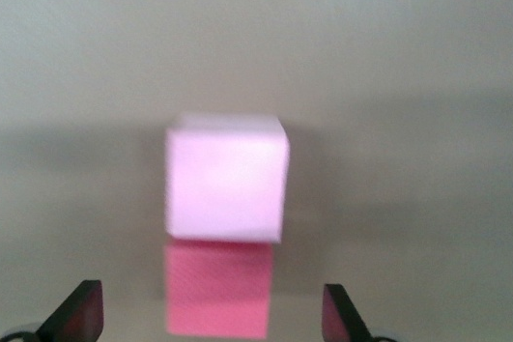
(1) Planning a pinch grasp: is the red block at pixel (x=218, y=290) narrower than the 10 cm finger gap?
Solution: Yes.
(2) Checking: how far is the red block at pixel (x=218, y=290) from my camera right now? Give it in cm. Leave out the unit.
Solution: 22.0
